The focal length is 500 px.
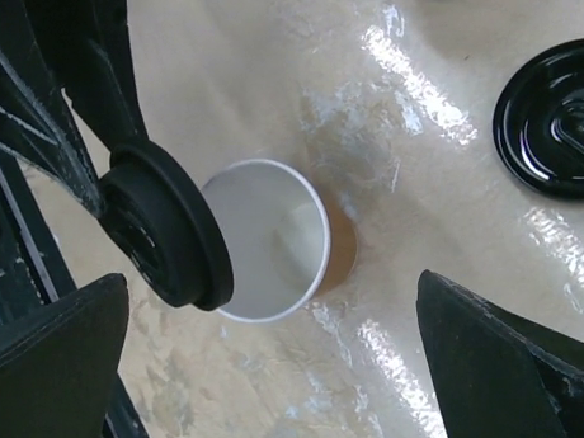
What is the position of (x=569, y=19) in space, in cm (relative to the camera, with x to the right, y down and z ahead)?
(16.2, -11.7, 29.6)

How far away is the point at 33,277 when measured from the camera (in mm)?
470

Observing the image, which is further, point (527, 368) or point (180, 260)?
point (180, 260)

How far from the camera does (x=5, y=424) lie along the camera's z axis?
0.080m

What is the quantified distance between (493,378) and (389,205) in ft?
0.780

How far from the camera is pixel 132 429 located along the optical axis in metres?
0.404

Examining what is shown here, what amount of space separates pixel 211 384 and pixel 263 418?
0.049m

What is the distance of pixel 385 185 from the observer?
33.3 cm

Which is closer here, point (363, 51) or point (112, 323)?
point (112, 323)

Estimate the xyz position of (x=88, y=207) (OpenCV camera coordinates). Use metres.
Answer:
(-0.095, -0.005, 0.229)

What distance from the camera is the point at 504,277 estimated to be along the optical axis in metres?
0.296

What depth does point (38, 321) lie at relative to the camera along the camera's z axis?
100mm

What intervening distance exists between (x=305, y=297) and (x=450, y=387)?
0.137 m

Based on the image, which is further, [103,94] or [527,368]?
[103,94]

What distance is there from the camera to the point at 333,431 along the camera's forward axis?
33.1cm

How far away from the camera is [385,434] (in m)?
0.316

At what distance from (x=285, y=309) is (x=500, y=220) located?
0.139 m

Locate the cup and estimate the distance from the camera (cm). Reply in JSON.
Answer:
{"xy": [285, 245], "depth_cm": 36.0}
